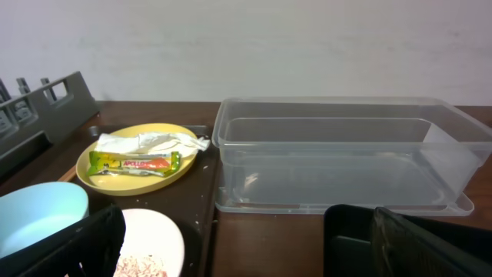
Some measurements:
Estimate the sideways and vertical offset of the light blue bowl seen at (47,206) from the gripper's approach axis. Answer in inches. 9.3 inches left, 5.0 inches down
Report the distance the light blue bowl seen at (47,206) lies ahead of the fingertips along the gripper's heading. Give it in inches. 6.3 inches
